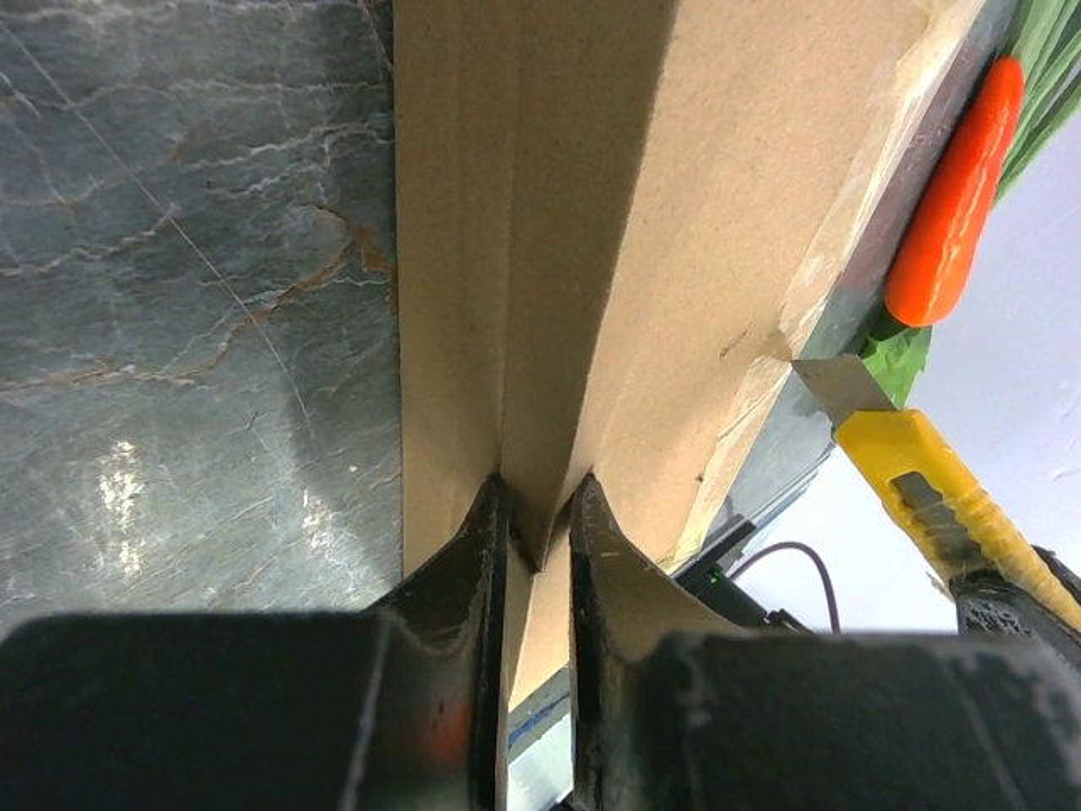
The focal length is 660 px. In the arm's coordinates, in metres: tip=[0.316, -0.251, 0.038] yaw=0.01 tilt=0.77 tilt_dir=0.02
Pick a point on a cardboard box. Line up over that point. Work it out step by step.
Cardboard box: pixel (639, 185)
Spot straight below the gripper: (445, 410)
Gap right in the image: about 0.000 m
Gap up in the image: about 0.085 m
Image right, in the arm's axes = (cos(yaw), sin(yaw)) = (cos(0.01), sin(0.01)) = (1.000, 0.010)
Image up, in the arm's axes = (-sin(yaw), cos(yaw)) = (-0.010, 1.000)
Move = gap right * image right + gap up * image up = 0.000 * (1.000, 0.010) + 0.085 * (-0.010, 1.000) = (-0.001, 0.085) m
Target = tip + move = (0.316, -0.251) + (-0.001, 0.085) = (0.315, -0.166) m
Distance to move = sqrt((-0.001)^2 + 0.085^2) = 0.085 m
Lined up already (within 0.02 m)? 0.085 >= 0.02, so no
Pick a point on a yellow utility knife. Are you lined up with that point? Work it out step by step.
Yellow utility knife: pixel (933, 497)
Spot straight below the gripper: (445, 410)
Gap right in the image: about 0.068 m
Gap up in the image: about -0.007 m
Image right, in the arm's axes = (cos(yaw), sin(yaw)) = (cos(0.01), sin(0.01)) = (1.000, 0.010)
Image up, in the arm's axes = (-sin(yaw), cos(yaw)) = (-0.010, 1.000)
Move = gap right * image right + gap up * image up = 0.068 * (1.000, 0.010) + (-0.007) * (-0.010, 1.000) = (0.068, -0.006) m
Target = tip + move = (0.316, -0.251) + (0.068, -0.006) = (0.384, -0.257) m
Distance to move = sqrt(0.068^2 + (-0.006)^2) = 0.068 m
Lined up (within 0.02 m)? 0.068 >= 0.02, so no
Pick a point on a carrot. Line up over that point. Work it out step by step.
Carrot: pixel (929, 274)
Spot straight below the gripper: (445, 410)
Gap right in the image: about 0.332 m
Gap up in the image: about -0.125 m, after correcting for the viewing angle (in raw pixels, the point is above the landing spot)
Image right, in the arm's axes = (cos(yaw), sin(yaw)) = (cos(0.01), sin(0.01)) = (1.000, 0.010)
Image up, in the arm's axes = (-sin(yaw), cos(yaw)) = (-0.010, 1.000)
Move = gap right * image right + gap up * image up = 0.332 * (1.000, 0.010) + (-0.125) * (-0.010, 1.000) = (0.333, -0.122) m
Target = tip + move = (0.316, -0.251) + (0.333, -0.122) = (0.649, -0.373) m
Distance to move = sqrt(0.333^2 + (-0.122)^2) = 0.355 m
Lined up already (within 0.02 m)? 0.355 >= 0.02, so no
